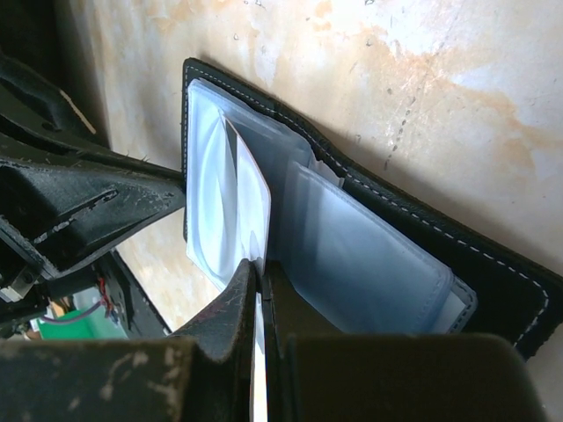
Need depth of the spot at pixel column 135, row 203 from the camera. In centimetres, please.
19.4 cm
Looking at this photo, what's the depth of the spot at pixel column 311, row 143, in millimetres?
122 mm
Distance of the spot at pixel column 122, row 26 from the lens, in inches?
8.8 in
